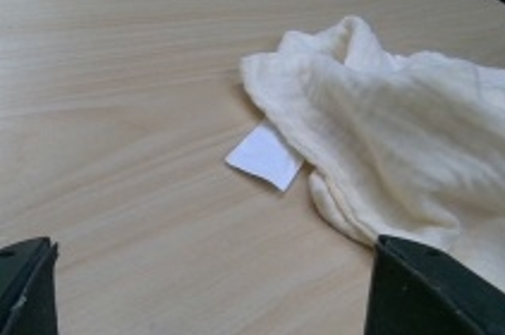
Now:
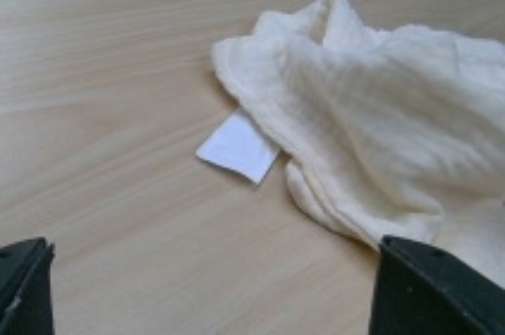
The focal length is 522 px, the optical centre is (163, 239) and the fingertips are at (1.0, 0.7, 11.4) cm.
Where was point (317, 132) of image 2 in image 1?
[339, 147]
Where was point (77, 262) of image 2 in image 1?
[105, 258]
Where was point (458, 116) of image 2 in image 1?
[478, 136]
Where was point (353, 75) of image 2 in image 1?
[378, 93]
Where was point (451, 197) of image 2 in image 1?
[467, 213]
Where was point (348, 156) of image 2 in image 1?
[368, 170]
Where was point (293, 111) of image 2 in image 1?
[316, 126]
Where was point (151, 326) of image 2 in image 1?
[175, 322]
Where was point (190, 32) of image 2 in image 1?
[217, 46]
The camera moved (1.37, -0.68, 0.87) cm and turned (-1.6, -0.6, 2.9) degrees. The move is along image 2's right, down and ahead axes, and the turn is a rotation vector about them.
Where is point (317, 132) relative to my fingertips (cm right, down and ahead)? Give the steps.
Match in image 1: (339, 147)
Lens distortion: small
Without the rotation = (339, 147) rotated by (1.6, 0.6, -2.9) degrees = (341, 123)
Parallax in x = 341 − 317 = 24 px
Pixels from centre = 341 − 163 = 178 px
Depth = (focal length × move right − pixels from centre × move ahead) ÷ parallax = (522 × 1.37 − 178 × 0.87) ÷ 24 = (715.14 − 154.86) ÷ 24 = 560.28 ÷ 24 = 23.3 cm
Right of the camera = (x − centre x) × depth ÷ focal length = (317 − 163) × 23.3 ÷ 522 = 6.9 cm
Down from the camera = (y − centre y) × depth ÷ focal length = (132 − 239) × 23.3 ÷ 522 = -4.8 cm
From the fingertips = (right, down, depth) − fingertips = (6.9, -4.8, 23.3) − (1.0, 0.7, 11.4) = (5.9, -5.5, 11.9) cm
Between the fingers? no
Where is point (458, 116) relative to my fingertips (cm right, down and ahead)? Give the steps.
Match in image 1: (478, 136)
Lens distortion: small
Without the rotation = (478, 136) rotated by (1.6, 0.6, -2.9) degrees = (481, 104)
Parallax in x = 481 − 458 = 23 px
Pixels from centre = 481 − 163 = 318 px
Depth = (focal length × move right − pixels from centre × move ahead) ÷ parallax = (522 × 1.37 − 318 × 0.87) ÷ 23 = (715.14 − 276.66) ÷ 23 = 438.48 ÷ 23 = 19.1 cm
Right of the camera ≈ 11.0 cm
Down from the camera ≈ -4.6 cm
From the fingertips = (right, down, depth) − fingertips = (11.0, -4.6, 19.1) − (1.0, 0.7, 11.4) = (10.0, -5.3, 7.7) cm
Between the fingers? no
